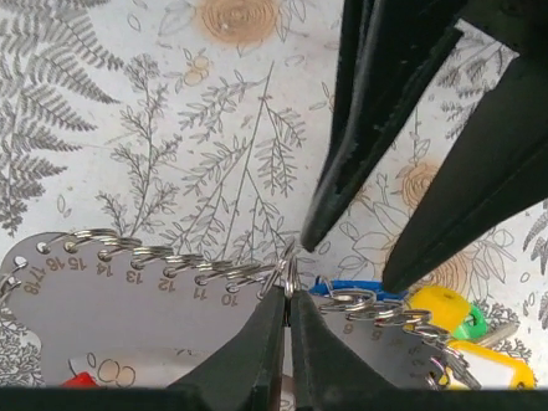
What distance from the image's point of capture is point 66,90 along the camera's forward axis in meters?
0.257

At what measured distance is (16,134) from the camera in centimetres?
24.7

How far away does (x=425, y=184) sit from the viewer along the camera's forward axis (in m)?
0.233

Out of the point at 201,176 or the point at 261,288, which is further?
the point at 201,176

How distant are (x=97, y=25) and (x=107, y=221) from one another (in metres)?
0.115

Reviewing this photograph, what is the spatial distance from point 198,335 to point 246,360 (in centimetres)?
7.7

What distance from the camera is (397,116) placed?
0.330ft

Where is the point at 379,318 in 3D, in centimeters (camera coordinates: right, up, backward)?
(3.5, -3.7, -15.5)

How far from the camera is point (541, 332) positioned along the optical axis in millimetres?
205

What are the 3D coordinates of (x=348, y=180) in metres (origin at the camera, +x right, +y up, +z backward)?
(0.018, 0.006, -0.115)

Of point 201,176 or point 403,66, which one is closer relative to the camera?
point 403,66

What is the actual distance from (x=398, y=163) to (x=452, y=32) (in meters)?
0.153

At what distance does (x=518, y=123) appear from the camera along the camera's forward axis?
0.103 meters

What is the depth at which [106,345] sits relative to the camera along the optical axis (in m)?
0.166

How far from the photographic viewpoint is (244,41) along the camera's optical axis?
10.48 inches

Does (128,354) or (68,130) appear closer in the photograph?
(128,354)

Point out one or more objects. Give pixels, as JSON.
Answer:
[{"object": "blue key", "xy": [334, 289]}, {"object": "small silvery ring", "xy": [290, 271]}]

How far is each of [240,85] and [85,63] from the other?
83mm
